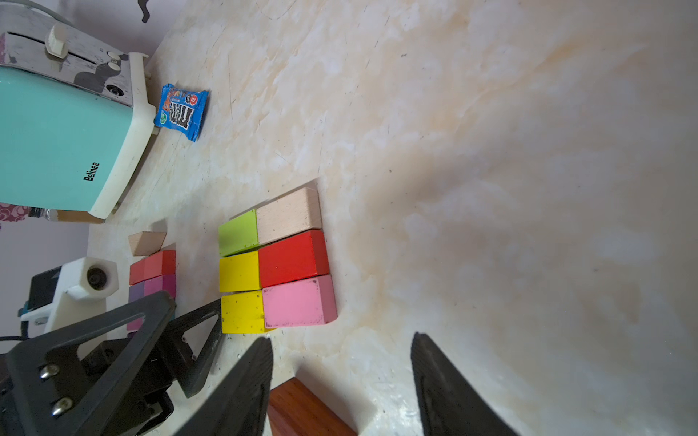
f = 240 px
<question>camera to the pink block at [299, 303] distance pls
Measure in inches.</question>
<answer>6.9</answer>
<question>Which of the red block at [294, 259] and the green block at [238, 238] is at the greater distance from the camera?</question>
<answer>green block</answer>
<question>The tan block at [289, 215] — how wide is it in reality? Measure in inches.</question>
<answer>1.2</answer>
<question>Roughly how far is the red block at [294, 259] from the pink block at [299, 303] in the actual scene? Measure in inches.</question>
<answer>1.2</answer>
